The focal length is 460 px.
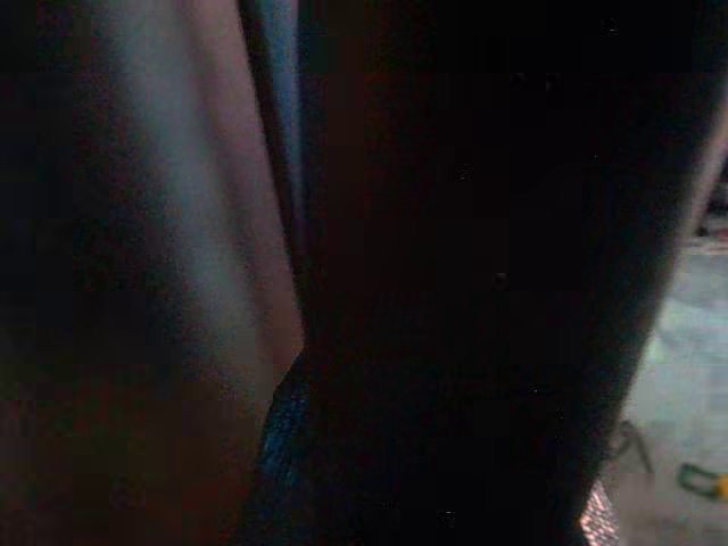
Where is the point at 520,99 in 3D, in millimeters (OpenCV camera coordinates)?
(15, -16, 44)

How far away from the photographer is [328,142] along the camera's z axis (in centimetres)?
4.7

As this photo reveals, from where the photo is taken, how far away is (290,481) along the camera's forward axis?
6.4 centimetres

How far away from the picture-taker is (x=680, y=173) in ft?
0.157

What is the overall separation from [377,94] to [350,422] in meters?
0.039

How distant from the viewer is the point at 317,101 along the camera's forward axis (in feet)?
0.152

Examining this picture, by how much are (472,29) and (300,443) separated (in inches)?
2.11

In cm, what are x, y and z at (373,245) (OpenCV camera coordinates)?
(0.1, -0.2, 4.9)

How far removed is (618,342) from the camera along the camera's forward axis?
5.6 cm

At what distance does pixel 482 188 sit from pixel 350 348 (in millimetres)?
23

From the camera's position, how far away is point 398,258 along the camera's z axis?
49 millimetres

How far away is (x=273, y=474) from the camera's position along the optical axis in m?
0.065

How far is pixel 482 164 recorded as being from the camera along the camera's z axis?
46 millimetres

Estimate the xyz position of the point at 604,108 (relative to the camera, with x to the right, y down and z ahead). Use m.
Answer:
(0.023, -0.015, 0.045)

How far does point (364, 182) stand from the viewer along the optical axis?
0.155 ft
